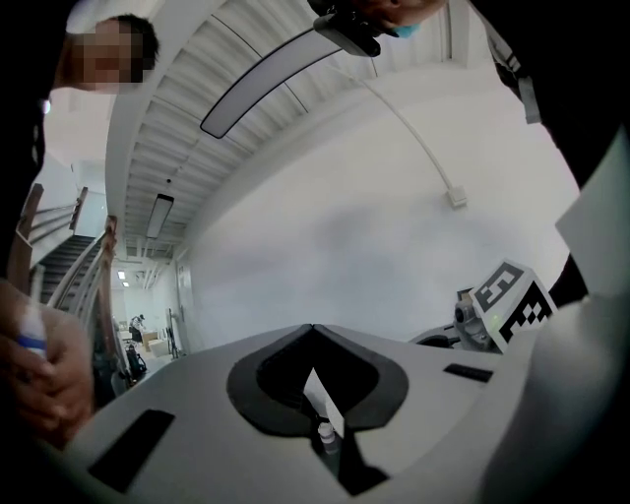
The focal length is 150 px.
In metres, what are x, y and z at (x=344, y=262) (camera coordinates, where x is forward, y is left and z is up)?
(0.825, -0.163, -0.060)

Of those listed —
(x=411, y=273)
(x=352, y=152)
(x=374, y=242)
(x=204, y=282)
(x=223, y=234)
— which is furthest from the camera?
(x=204, y=282)

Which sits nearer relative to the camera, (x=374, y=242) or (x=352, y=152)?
(x=374, y=242)

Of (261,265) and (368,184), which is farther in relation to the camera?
(261,265)

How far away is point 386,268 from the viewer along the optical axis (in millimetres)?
710

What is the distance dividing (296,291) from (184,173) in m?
1.914

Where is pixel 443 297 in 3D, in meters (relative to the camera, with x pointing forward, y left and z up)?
(0.560, -0.605, -0.218)

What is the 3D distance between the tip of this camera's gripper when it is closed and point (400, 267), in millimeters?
702

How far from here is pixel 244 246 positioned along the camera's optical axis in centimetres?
129.1

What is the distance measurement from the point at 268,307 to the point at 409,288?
0.966m

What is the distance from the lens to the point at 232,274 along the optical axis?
136.8cm

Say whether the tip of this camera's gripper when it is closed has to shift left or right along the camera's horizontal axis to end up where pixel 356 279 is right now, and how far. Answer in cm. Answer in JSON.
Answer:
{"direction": "right", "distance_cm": 21.8}

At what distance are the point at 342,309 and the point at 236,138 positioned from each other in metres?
1.766

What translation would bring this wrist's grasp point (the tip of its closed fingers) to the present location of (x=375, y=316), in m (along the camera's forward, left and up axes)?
(0.601, -0.307, -0.284)

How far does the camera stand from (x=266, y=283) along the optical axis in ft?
3.656

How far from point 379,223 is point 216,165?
6.063ft

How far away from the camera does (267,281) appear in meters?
1.111

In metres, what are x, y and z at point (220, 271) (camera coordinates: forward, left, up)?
(1.494, 1.042, -0.217)

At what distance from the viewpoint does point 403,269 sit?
670 mm

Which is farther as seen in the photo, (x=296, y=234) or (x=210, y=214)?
(x=210, y=214)

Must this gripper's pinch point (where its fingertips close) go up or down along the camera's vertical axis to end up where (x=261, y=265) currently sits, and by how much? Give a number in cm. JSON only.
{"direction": "down", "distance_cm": 5.6}

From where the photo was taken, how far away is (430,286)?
0.596 m

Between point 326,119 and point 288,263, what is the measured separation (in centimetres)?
118.2

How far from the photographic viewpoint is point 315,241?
3.046ft

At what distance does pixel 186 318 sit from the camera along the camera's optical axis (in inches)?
86.65

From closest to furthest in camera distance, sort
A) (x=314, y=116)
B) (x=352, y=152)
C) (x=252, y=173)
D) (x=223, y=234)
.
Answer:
(x=352, y=152)
(x=314, y=116)
(x=252, y=173)
(x=223, y=234)

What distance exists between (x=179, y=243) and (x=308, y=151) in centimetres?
337.4
